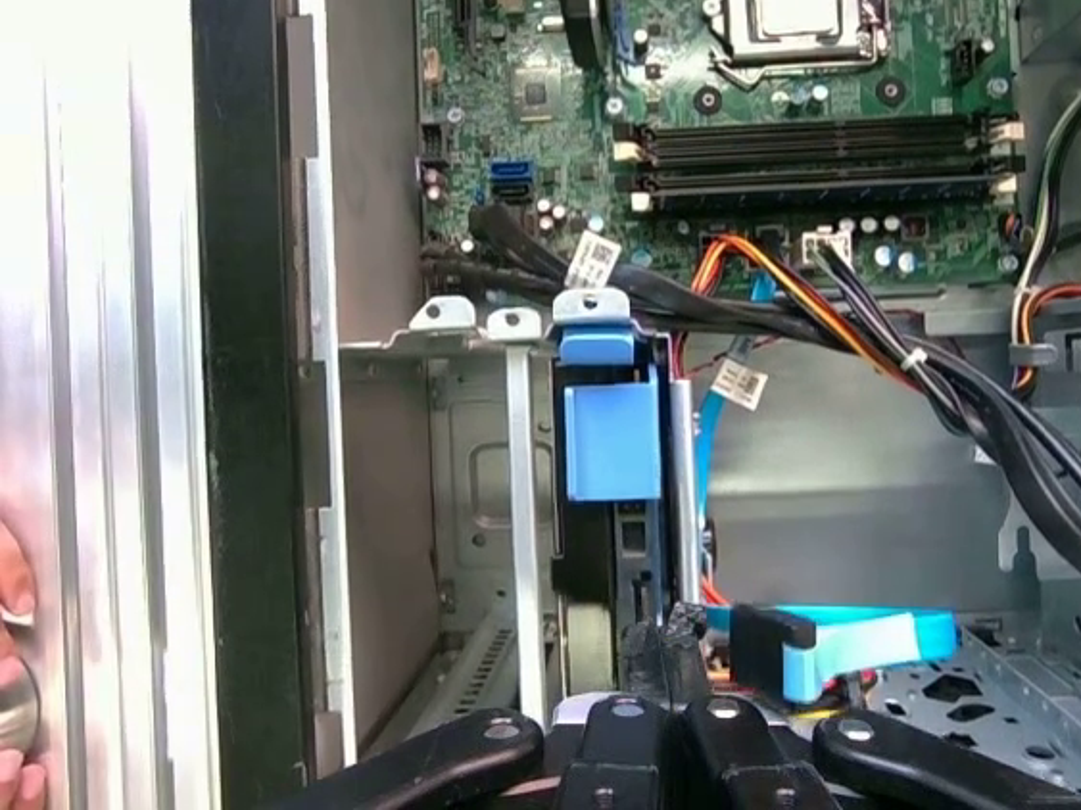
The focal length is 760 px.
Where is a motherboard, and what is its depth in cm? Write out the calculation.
Pixel: (663, 70)
Opposite edges: (421, 88), (1012, 88)
Size in pixels = 1012 − 421 = 591 px
True size ≈ 24.4 cm
Distance from the camera = focal length × true size / size in pixels = 760 × 24.4 / 591 = 31.4 cm
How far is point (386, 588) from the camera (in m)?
0.251
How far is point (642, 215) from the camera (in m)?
0.313
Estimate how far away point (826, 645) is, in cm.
12.7
